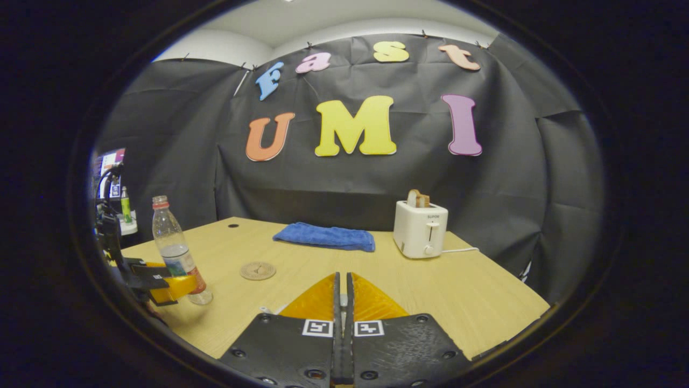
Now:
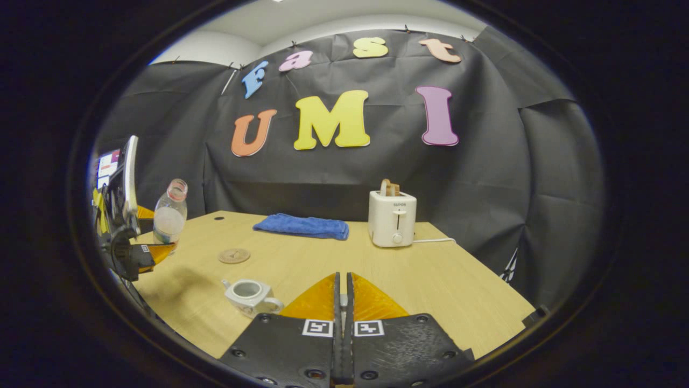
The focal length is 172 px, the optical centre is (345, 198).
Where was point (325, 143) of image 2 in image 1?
[349, 150]
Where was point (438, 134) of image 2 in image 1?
[463, 144]
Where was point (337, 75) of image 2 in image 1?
[358, 79]
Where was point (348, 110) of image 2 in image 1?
[373, 116]
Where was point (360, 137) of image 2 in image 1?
[386, 144]
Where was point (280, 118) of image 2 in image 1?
[299, 122]
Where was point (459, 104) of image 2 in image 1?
[482, 113]
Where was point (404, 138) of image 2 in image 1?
[430, 147]
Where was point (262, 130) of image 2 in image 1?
[279, 134]
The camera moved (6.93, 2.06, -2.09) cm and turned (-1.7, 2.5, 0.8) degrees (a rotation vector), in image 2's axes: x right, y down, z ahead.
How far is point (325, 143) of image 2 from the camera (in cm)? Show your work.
In image 1: (349, 150)
Lens distortion: too large to triangulate
Depth ≈ 71.4 cm
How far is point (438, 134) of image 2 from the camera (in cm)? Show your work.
In image 1: (463, 144)
Lens distortion: too large to triangulate
Depth ≈ 55.8 cm
